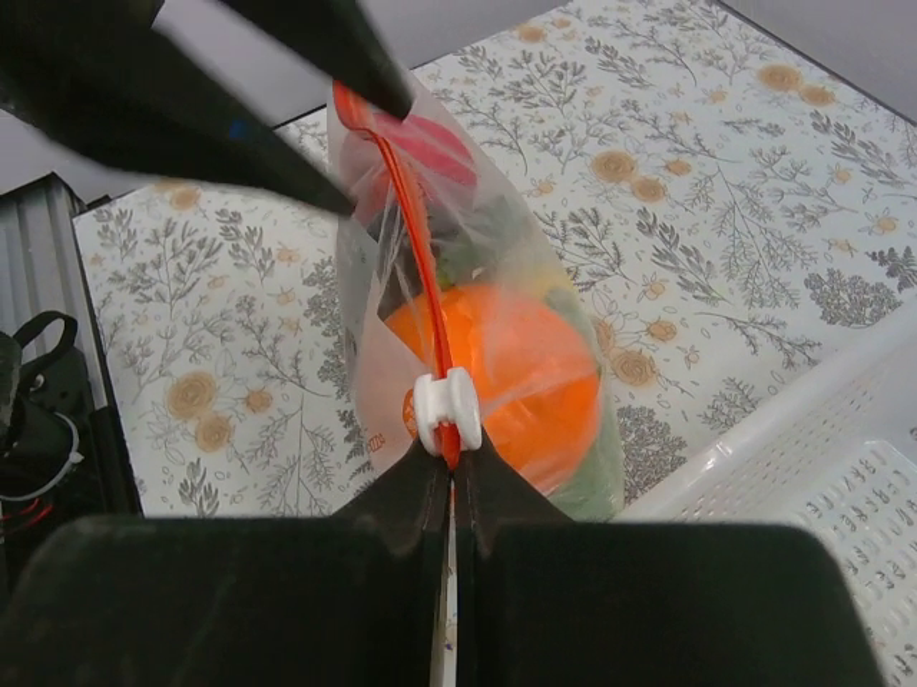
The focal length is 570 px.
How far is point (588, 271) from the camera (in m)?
0.45
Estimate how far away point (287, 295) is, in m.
0.47
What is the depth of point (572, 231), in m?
0.47
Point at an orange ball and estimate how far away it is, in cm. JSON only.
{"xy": [530, 364], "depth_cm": 16.3}
